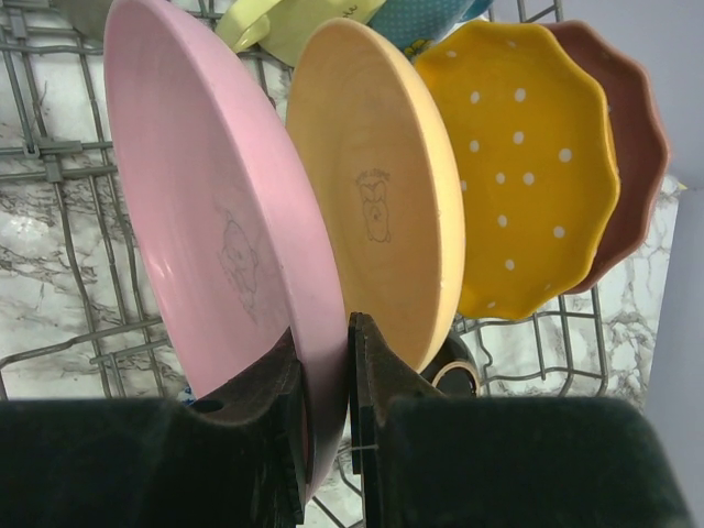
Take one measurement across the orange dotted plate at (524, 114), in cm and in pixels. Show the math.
Physical span ≈ 16.7 cm
Edges: (500, 24), (549, 298)
Apparent span = sqrt((549 - 500)^2 + (298 - 24)^2) = 278 px
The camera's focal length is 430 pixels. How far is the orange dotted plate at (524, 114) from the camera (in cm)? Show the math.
Distance from the camera = focal length * physical span / apparent span = 430 * 16.7 / 278 = 25.8 cm
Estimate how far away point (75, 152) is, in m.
0.26
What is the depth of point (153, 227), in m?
0.25
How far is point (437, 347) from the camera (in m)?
0.19
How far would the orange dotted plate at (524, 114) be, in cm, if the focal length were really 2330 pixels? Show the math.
Distance from the camera = focal length * physical span / apparent span = 2330 * 16.7 / 278 = 140.0 cm
